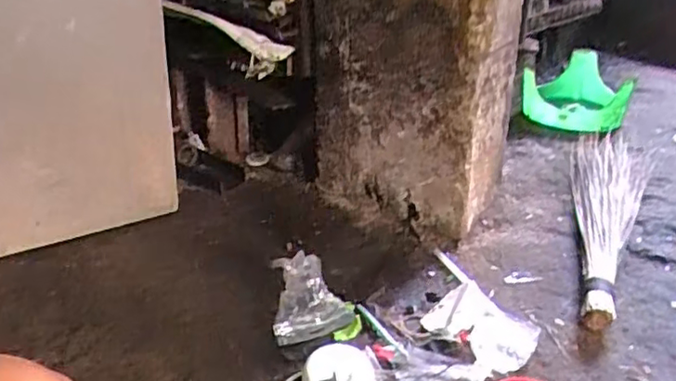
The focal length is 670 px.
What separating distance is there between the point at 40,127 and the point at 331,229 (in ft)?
1.729

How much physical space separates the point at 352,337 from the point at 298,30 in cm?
63.6

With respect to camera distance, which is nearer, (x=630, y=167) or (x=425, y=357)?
(x=425, y=357)

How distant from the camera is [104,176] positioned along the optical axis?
115.8cm

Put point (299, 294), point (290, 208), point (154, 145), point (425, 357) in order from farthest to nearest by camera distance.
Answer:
1. point (290, 208)
2. point (154, 145)
3. point (299, 294)
4. point (425, 357)

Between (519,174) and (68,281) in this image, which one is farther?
(519,174)

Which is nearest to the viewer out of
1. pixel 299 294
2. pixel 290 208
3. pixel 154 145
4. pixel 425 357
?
pixel 425 357

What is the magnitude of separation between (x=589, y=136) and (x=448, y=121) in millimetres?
455

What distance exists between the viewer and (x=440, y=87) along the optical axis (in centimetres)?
109.0

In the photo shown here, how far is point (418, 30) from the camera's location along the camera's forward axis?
107.2cm

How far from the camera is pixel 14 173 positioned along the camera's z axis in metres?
1.099

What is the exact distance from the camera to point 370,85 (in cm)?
117.6

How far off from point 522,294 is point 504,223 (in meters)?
0.201

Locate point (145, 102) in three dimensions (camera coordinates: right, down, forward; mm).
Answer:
(-306, -140, 1063)

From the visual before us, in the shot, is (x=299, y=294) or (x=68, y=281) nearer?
(x=299, y=294)

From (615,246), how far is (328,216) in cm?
51.3

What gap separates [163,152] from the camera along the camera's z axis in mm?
1192

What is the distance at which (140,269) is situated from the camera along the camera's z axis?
4.060ft

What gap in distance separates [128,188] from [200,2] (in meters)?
0.376

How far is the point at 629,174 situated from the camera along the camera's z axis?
50.61 inches

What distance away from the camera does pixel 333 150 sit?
4.264 ft

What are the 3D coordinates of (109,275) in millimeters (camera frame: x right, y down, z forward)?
(-419, 155, 1223)

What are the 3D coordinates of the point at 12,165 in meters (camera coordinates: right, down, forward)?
(-0.530, -0.040, 1.089)
